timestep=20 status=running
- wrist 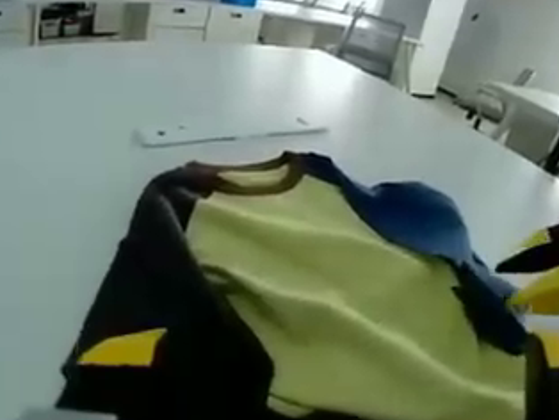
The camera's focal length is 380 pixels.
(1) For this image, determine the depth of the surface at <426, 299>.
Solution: 0.9 ft
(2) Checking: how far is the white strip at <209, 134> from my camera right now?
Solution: 1.6 ft
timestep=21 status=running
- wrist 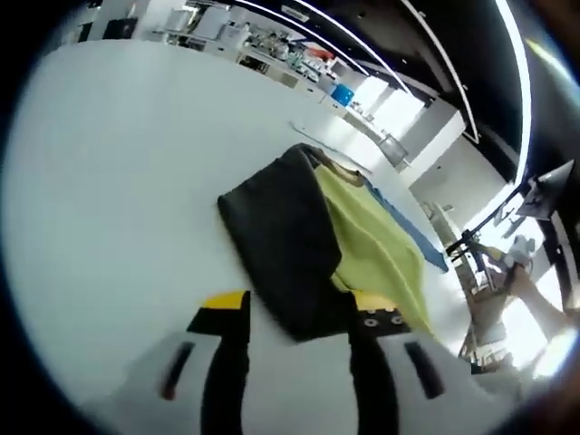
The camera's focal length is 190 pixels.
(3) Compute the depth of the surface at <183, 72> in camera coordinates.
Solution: 1.1 ft
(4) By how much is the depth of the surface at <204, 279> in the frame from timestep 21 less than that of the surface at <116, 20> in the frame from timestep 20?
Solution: 12.9 ft
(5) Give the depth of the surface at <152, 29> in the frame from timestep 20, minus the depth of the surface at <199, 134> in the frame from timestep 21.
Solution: 6.0 ft
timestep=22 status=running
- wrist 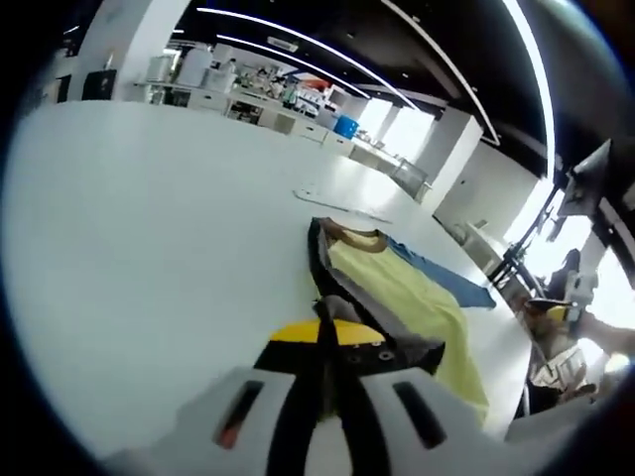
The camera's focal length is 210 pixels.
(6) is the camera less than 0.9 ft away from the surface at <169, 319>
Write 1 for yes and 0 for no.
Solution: 1
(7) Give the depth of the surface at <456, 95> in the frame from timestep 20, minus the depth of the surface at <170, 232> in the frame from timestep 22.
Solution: 15.0 ft
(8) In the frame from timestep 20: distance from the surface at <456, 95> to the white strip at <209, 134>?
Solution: 17.1 ft
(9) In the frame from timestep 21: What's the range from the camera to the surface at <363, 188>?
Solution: 1.3 ft
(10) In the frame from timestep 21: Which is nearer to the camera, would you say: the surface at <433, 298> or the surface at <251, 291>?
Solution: the surface at <251, 291>
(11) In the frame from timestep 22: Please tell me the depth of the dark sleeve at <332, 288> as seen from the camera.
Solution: 0.7 ft
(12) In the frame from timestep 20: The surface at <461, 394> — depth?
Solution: 0.6 ft
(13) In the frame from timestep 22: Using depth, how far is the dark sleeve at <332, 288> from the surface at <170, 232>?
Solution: 0.6 ft
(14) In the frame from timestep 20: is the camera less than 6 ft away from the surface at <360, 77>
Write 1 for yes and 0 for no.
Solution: 1
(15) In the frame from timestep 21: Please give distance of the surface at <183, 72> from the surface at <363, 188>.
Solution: 1.8 ft
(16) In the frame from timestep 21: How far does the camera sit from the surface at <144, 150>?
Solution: 0.5 ft
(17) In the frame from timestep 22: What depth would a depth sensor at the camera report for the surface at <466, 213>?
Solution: 14.0 ft
